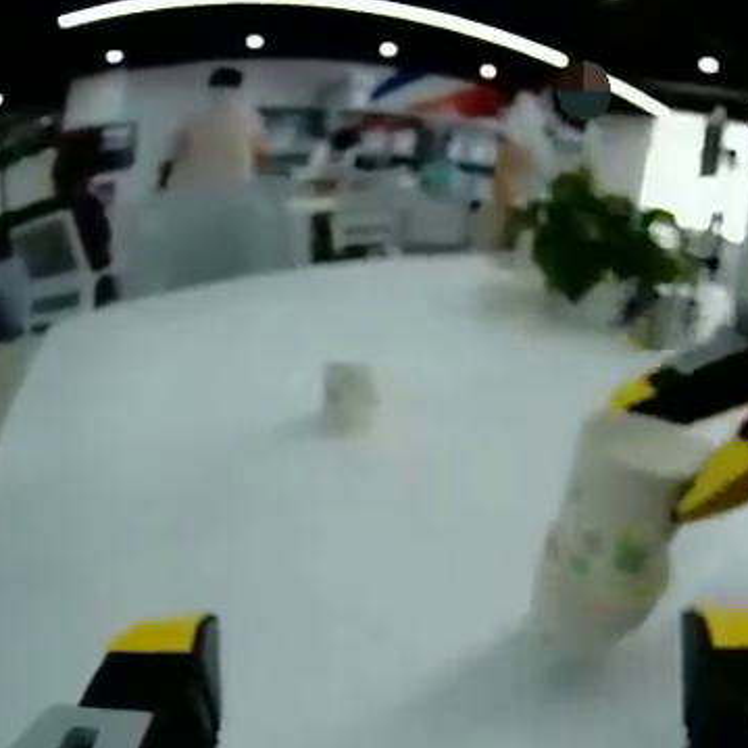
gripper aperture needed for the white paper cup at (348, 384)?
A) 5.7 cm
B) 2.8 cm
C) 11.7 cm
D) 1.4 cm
A
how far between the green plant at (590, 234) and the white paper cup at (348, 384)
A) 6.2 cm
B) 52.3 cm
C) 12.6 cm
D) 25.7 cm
B
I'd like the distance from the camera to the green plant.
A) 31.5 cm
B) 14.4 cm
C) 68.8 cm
C
